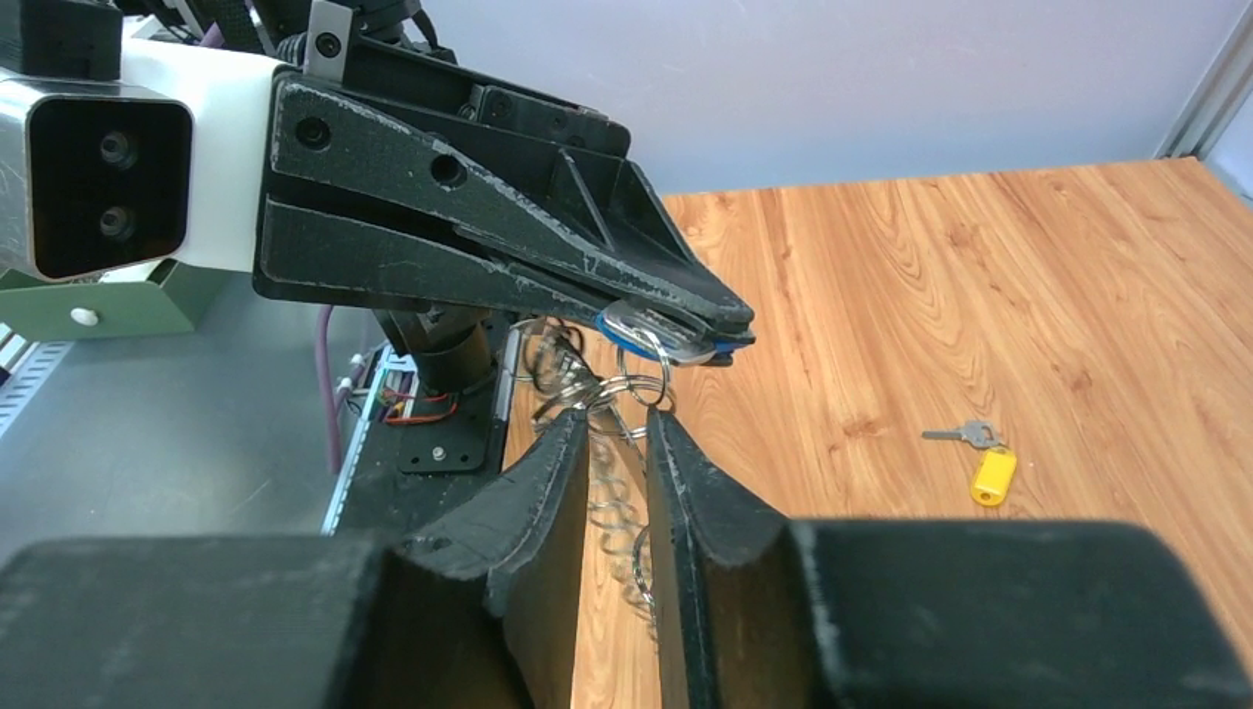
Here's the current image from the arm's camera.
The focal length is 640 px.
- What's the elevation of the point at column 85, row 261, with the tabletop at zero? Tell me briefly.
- Its height is 34.3 cm.
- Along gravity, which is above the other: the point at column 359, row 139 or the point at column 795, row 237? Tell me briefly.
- It's the point at column 359, row 139.
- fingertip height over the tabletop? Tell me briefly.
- I'd estimate 30.4 cm.
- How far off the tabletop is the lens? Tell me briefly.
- The camera is at 42.8 cm.
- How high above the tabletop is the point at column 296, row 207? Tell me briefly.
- Its height is 34.0 cm.
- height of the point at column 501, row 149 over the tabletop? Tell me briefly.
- Its height is 33.2 cm.
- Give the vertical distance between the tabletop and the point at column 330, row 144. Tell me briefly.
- Its height is 35.3 cm.
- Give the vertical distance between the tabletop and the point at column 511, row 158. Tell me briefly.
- Its height is 32.9 cm.
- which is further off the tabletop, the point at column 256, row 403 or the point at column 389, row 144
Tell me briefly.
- It's the point at column 389, row 144.
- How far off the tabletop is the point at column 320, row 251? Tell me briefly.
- It's 32.9 cm up.
